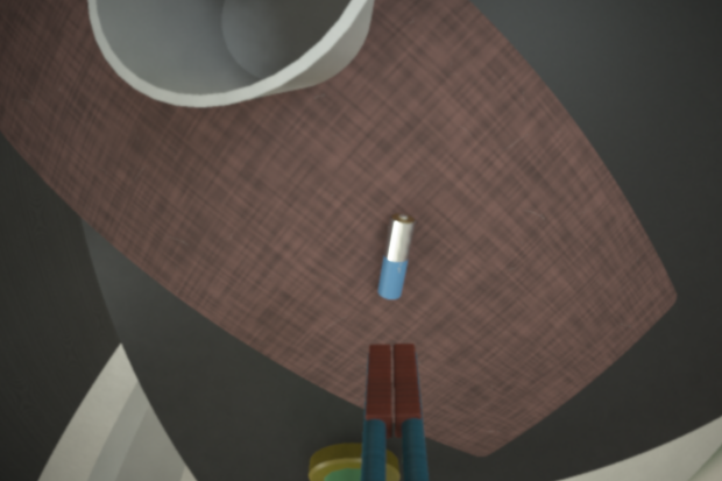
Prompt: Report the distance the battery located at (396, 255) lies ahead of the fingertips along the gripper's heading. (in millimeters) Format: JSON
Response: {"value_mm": 82}

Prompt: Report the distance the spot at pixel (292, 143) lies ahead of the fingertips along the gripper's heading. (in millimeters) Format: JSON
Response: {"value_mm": 92}

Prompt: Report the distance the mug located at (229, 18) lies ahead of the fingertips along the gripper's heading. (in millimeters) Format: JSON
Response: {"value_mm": 84}

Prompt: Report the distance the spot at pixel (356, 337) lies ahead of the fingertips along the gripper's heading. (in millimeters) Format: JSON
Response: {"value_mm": 96}

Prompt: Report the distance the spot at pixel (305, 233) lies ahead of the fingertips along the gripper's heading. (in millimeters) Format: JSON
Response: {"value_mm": 93}

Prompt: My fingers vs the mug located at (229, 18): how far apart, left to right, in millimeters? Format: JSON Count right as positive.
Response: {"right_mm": -82}

